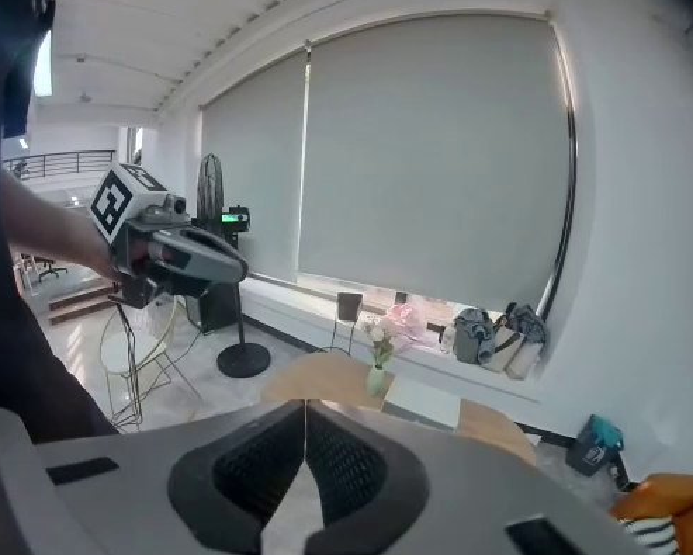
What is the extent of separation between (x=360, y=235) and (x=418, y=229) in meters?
0.38

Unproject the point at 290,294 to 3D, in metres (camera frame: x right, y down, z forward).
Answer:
(-0.491, 0.146, 1.812)

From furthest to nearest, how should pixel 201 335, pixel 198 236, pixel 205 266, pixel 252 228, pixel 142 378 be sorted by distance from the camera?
pixel 252 228, pixel 201 335, pixel 142 378, pixel 198 236, pixel 205 266

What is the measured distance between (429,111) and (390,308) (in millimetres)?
1361

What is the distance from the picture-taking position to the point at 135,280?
17.2 centimetres

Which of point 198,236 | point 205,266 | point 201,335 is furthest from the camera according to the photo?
point 201,335

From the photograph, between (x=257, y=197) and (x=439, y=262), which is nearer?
(x=439, y=262)

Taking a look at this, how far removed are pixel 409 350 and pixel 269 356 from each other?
3.377 feet

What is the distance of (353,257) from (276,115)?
1.44 m

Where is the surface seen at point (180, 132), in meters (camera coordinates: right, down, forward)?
(-2.061, -1.979, 1.995)

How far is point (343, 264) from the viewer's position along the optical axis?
1.57 metres

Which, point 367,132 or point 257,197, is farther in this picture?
point 257,197

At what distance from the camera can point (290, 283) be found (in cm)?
185.4

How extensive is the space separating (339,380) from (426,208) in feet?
3.60

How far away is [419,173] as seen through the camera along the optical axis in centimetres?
126.2

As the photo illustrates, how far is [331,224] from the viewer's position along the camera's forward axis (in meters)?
1.55

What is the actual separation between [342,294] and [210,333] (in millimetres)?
1296

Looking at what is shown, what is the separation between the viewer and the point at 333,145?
1429mm

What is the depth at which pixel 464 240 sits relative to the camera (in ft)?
4.07

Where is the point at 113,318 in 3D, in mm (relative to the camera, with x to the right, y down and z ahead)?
(-2624, 418, 1523)

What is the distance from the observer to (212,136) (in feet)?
6.51

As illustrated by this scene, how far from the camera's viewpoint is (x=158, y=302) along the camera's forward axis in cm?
205.9

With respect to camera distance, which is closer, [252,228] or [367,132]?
[367,132]
